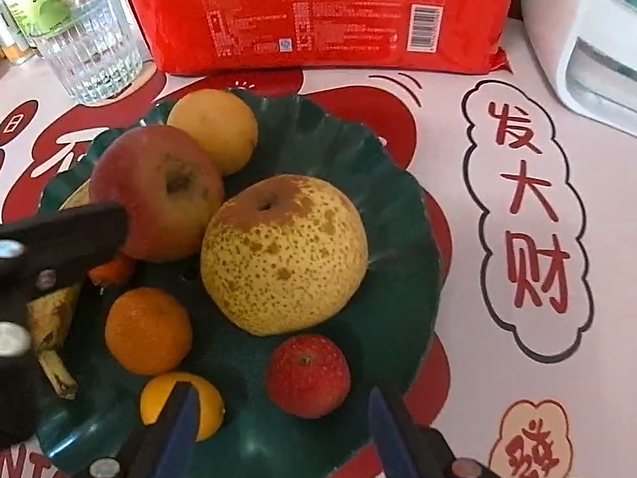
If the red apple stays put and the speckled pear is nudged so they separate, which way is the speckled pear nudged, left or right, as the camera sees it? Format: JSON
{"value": "right"}
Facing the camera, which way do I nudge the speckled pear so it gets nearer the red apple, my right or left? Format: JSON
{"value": "right"}
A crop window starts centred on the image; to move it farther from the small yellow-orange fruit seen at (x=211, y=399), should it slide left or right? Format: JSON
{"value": "right"}
